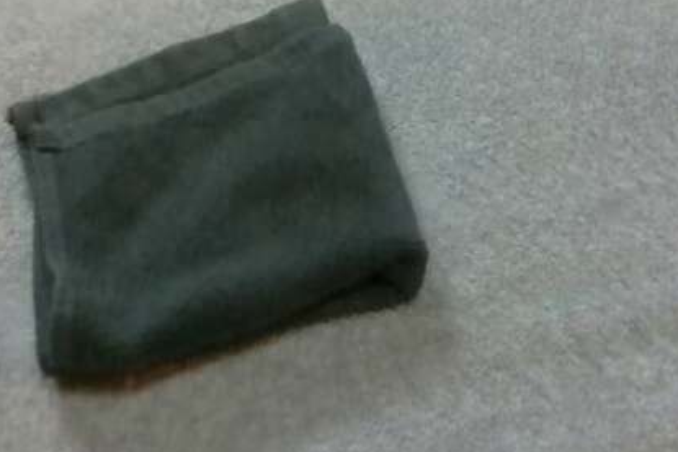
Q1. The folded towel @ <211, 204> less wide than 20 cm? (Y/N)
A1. Y.

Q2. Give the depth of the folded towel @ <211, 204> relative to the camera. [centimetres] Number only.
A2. 39.3

